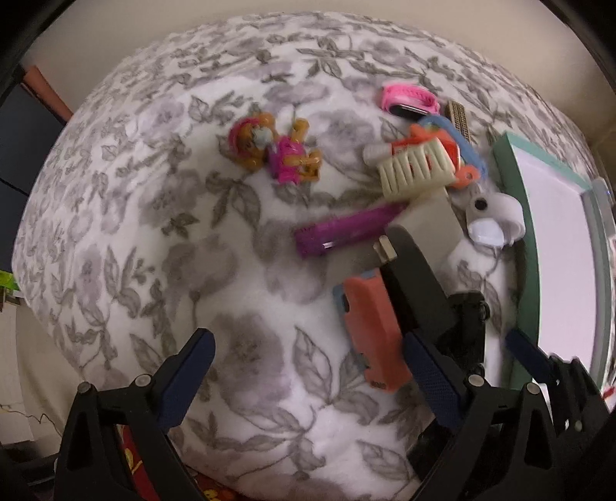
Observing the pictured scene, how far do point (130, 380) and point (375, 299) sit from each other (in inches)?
8.40

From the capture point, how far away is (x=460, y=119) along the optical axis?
0.538ft

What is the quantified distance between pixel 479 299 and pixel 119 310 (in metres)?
0.287

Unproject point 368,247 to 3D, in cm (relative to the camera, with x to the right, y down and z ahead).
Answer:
(4.3, -1.2, 16.0)

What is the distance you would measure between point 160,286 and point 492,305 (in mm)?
267

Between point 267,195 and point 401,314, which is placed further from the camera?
point 267,195

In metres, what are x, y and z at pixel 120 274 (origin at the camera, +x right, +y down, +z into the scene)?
(-0.172, 0.009, 0.168)

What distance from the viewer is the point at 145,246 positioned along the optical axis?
0.171 meters

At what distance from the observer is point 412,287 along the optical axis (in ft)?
0.379

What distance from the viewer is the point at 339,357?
0.146 metres

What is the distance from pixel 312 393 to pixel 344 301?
0.068m

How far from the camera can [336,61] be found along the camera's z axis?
0.672 ft

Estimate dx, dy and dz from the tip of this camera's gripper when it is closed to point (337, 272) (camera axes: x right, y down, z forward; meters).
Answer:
(0.021, -0.030, 0.028)

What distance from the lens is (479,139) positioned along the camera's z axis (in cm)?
17.5

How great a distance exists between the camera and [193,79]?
0.221m

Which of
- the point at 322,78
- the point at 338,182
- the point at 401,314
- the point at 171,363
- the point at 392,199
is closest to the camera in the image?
the point at 171,363

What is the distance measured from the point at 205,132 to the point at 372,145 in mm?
160

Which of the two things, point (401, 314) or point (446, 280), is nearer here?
point (401, 314)

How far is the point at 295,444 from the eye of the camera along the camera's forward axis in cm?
13.3

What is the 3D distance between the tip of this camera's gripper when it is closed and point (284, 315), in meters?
0.028

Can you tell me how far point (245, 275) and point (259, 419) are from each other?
0.104 metres

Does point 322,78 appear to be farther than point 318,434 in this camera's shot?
Yes

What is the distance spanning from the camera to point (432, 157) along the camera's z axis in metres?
0.121

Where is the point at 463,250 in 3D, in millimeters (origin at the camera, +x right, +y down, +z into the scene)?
(122, -11, 155)

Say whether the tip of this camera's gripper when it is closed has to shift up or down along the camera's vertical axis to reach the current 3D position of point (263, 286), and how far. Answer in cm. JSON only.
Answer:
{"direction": "up", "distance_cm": 2.0}

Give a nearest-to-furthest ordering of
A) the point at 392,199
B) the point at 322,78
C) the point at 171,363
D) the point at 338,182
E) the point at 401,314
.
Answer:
the point at 171,363 < the point at 401,314 < the point at 392,199 < the point at 338,182 < the point at 322,78

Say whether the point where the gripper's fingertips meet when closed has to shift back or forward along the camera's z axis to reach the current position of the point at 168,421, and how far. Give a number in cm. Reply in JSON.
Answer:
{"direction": "back", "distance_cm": 7.2}
